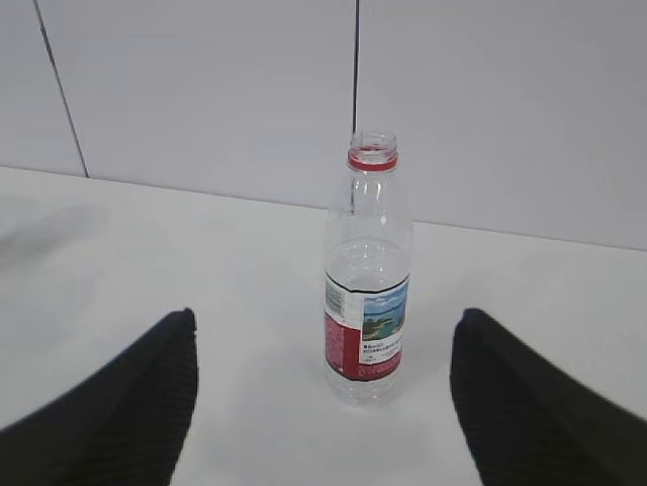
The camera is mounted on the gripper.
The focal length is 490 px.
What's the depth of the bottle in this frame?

Along the camera's viewing axis, the bottle is 32.0 cm out.

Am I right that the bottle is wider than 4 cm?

yes

